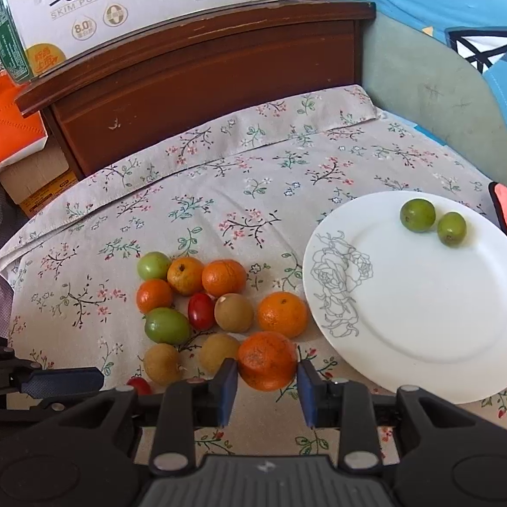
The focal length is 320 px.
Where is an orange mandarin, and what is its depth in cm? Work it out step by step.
Location: (266, 360)
Edge pixels: (267, 331), (267, 391)
Size in the image = 391 − 331 = 60 px
Physical size ≈ 2.7 cm
Distance from the camera = focal length × physical size / size in the image = 320 × 2.7 / 60 = 14.4 cm
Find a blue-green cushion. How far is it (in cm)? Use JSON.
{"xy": [465, 77], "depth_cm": 27.6}
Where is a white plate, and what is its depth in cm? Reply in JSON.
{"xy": [435, 329], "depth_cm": 21.3}
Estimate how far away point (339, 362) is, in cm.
21.2
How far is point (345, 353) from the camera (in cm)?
20.0
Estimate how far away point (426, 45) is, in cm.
29.6
